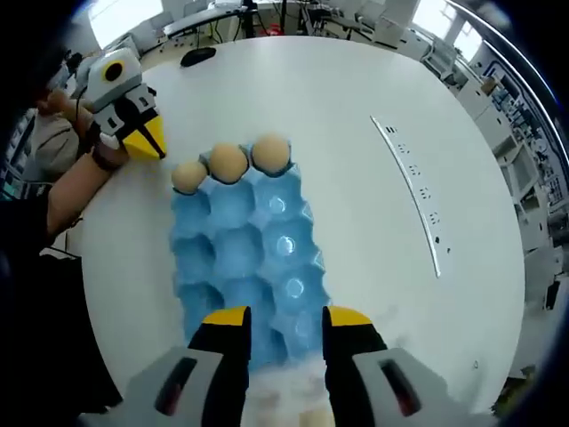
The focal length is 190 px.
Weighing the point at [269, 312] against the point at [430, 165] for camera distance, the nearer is the point at [269, 312].
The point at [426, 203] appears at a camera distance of 24 cm.
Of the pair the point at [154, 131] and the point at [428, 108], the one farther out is the point at [428, 108].
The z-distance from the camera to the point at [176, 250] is 17 cm.
